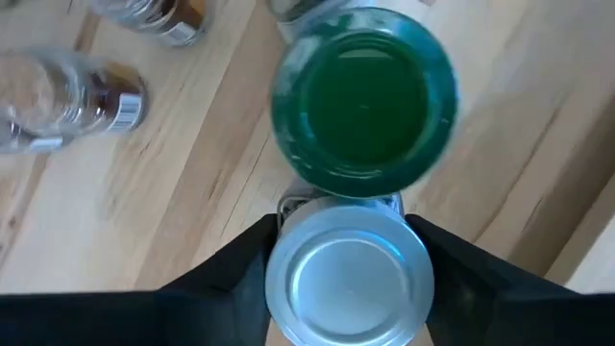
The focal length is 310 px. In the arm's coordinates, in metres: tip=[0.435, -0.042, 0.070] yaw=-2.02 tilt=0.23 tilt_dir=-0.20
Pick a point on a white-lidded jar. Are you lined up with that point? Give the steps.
White-lidded jar: pixel (348, 279)
Where the gripper would land: (340, 227)
Gap right in the picture ~ 0.001 m
Gap up in the picture ~ -0.003 m
Picture right, in the arm's axes = (cos(yaw), sin(yaw)) = (cos(-2.02), sin(-2.02)) = (-0.434, -0.901)
Picture up, in the arm's axes = (-sin(yaw), cos(yaw)) = (0.901, -0.434)
Move = gap right * picture right + gap up * picture up = 0.001 * (-0.434, -0.901) + (-0.003) * (0.901, -0.434) = (-0.003, 0.000) m
Goal = tip + move = (0.435, -0.042) + (-0.003, 0.000) = (0.432, -0.042) m
Distance to move = sqrt((-0.003)**2 + 0.000**2) = 0.003 m
Lined up (within 0.02 m)? 0.003 < 0.02, so yes
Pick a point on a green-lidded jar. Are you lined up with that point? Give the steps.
Green-lidded jar: pixel (363, 101)
Where the gripper would land: (340, 227)
Gap right in the picture ~ 0.004 m
Gap up in the picture ~ 0.041 m
Picture right, in the arm's axes = (cos(yaw), sin(yaw)) = (cos(-2.02), sin(-2.02)) = (-0.434, -0.901)
Picture up, in the arm's axes = (-sin(yaw), cos(yaw)) = (0.901, -0.434)
Move = gap right * picture right + gap up * picture up = 0.004 * (-0.434, -0.901) + 0.041 * (0.901, -0.434) = (0.035, -0.021) m
Goal = tip + move = (0.435, -0.042) + (0.035, -0.021) = (0.470, -0.063) m
Distance to move = sqrt(0.035**2 + (-0.021)**2) = 0.041 m
Lined up (within 0.02 m)? 0.041 >= 0.02, so no
